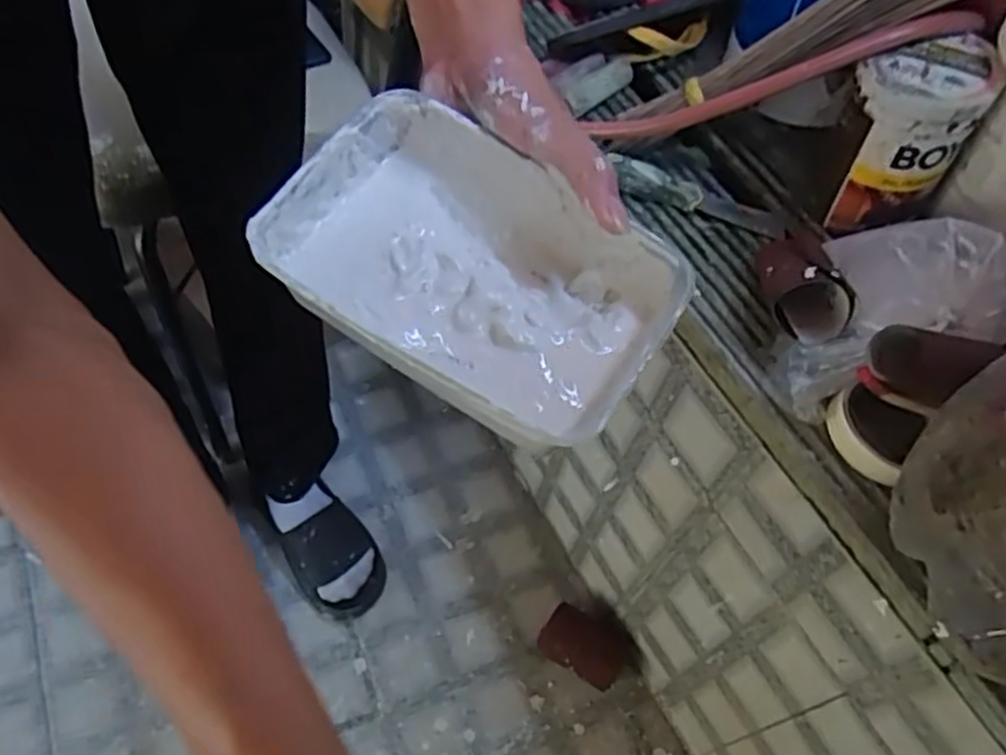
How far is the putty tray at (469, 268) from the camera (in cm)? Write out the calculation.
Endpoints: (303, 163), (635, 382)
True span ≈ 17.3 cm
Apparent span = √((635 - 303)² + (382 - 163)²) = 398 px
Focal length ≈ 740 px
Depth = focal length × true span / apparent span = 740 × 17.3 / 398 = 32.2 cm
